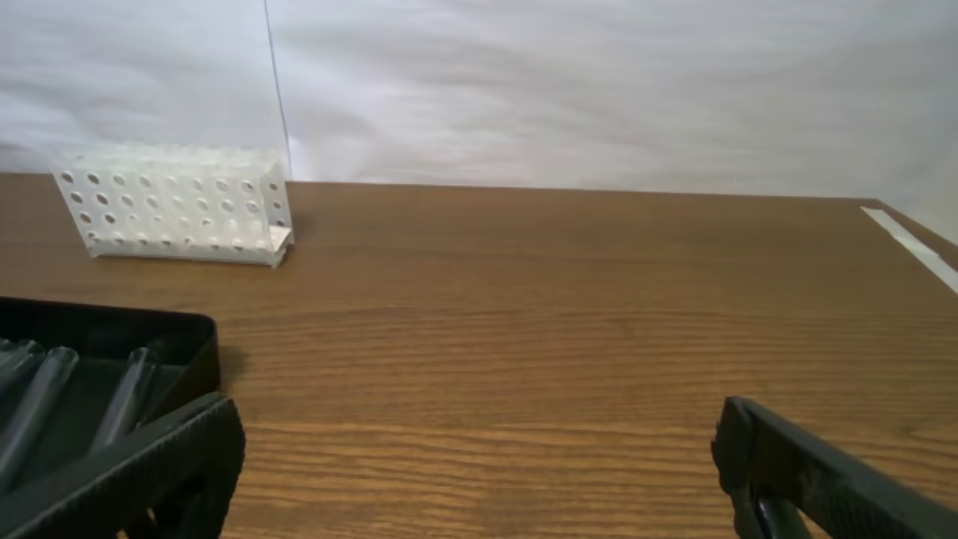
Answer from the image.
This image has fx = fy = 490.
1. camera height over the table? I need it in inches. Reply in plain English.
The camera is 9.8 inches above the table.
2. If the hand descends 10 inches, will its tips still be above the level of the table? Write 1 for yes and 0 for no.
0
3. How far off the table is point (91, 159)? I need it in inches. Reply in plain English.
Relative to the table, the height of point (91, 159) is 3.6 inches.
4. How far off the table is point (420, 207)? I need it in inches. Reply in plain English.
Relative to the table, the height of point (420, 207) is 0.0 inches.
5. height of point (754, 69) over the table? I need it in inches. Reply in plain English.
Measured up from the table, point (754, 69) is at 6.2 inches.
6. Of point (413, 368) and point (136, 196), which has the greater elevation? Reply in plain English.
The one that's higher is point (136, 196).
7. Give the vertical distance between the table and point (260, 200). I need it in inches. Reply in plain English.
Relative to the table, the height of point (260, 200) is 2.5 inches.
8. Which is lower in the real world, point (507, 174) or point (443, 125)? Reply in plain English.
Of point (507, 174) and point (443, 125), point (507, 174) is lower.
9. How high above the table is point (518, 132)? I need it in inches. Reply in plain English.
Relative to the table, the height of point (518, 132) is 2.8 inches.
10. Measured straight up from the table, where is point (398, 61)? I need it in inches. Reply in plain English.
Relative to the table, the height of point (398, 61) is 5.8 inches.
